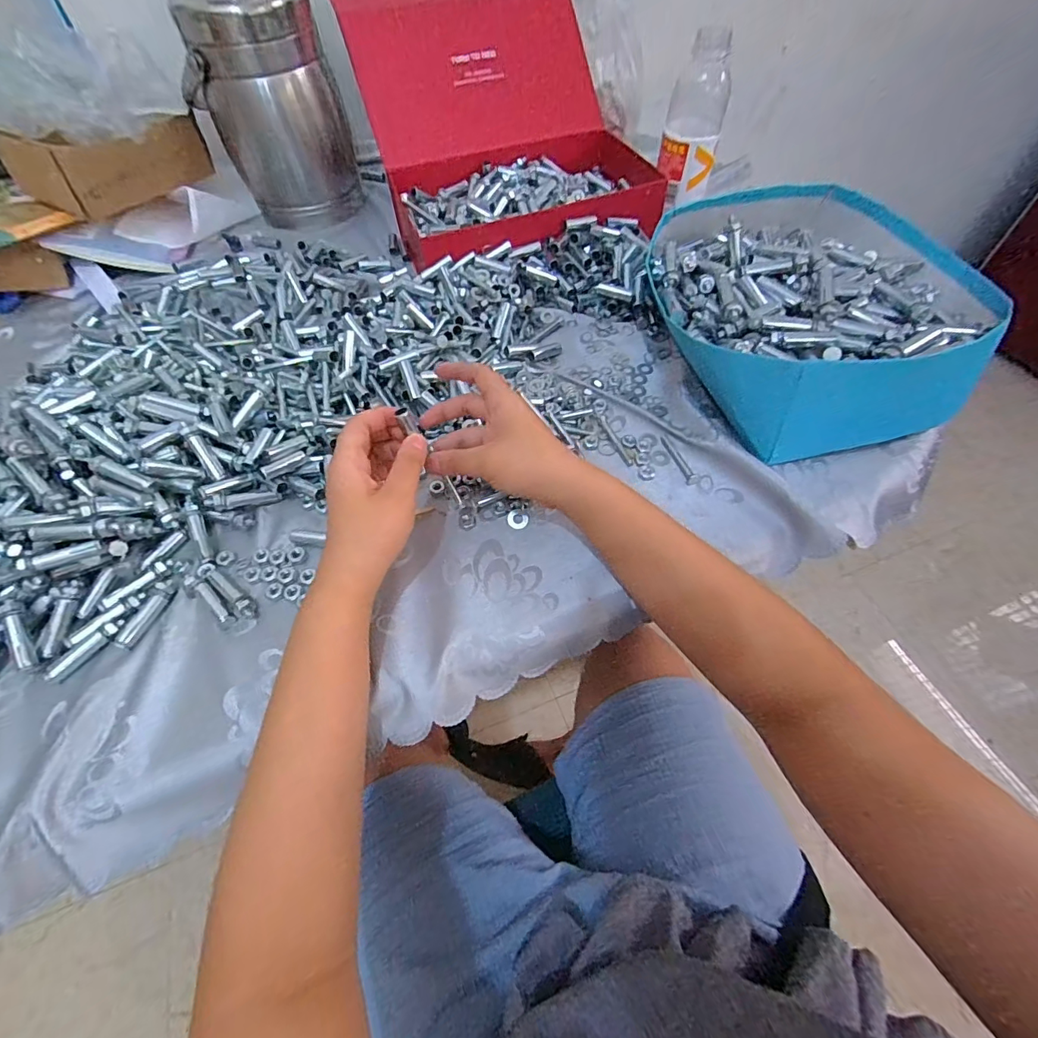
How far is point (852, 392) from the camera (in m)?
0.409
